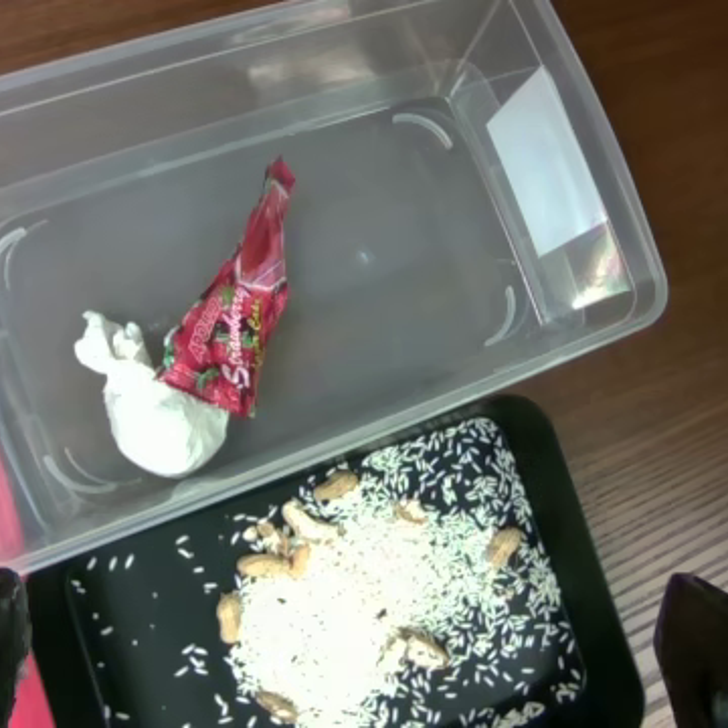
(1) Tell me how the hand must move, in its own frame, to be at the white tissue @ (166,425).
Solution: 0.082 meters to the left, 0.082 meters down, 0.192 meters forward
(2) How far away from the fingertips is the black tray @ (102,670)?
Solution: approx. 0.279 meters
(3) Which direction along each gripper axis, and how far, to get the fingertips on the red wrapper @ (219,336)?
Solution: 0.062 meters to the left, 0.053 meters down, 0.228 meters forward
